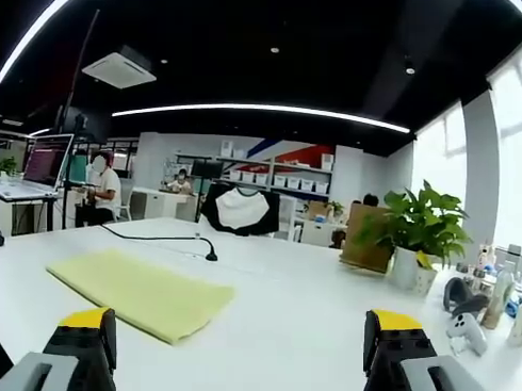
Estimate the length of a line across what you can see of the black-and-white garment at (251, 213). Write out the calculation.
True span ≈ 45.6 cm
Endpoints: (203, 204), (278, 218)
Span in pixels = √((278 − 203)² + (218 − 204)²) = 76 px
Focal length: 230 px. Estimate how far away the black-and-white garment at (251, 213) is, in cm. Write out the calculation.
Depth = focal length × true span ÷ span in pixels = 230 × 45.6 ÷ 76 = 138.0 cm
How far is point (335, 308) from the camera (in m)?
0.43
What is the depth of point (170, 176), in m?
5.73
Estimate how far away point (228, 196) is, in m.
1.39
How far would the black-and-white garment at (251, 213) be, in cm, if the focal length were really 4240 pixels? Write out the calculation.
Depth = focal length × true span ÷ span in pixels = 4240 × 45.6 ÷ 76 = 2544.0 cm
